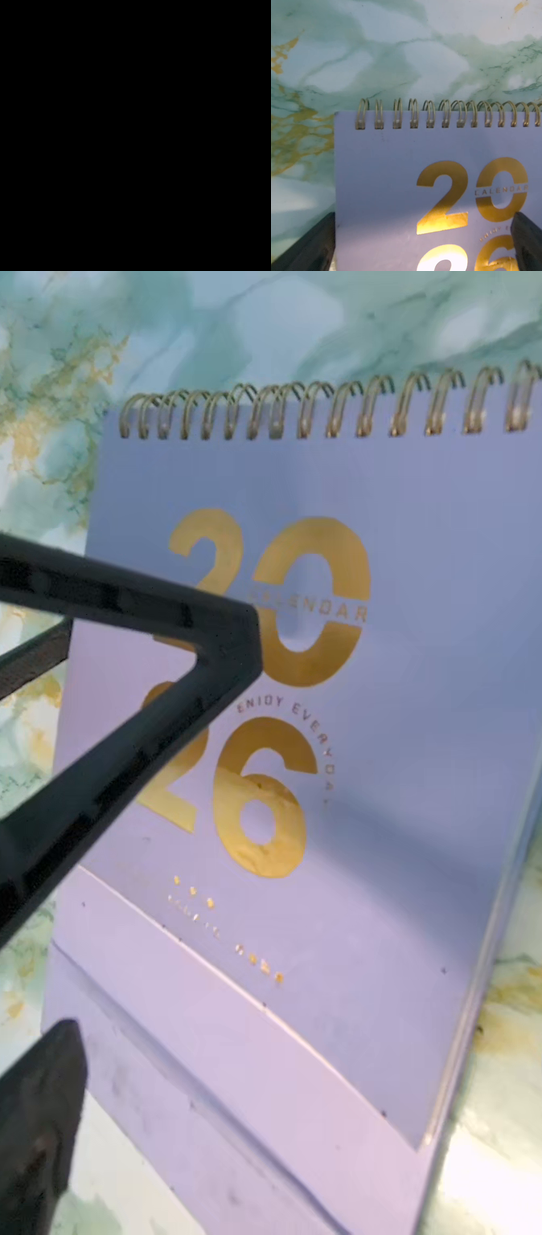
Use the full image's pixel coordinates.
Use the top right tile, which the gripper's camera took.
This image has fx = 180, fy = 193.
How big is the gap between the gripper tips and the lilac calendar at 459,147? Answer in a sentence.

The gap is 42 mm.

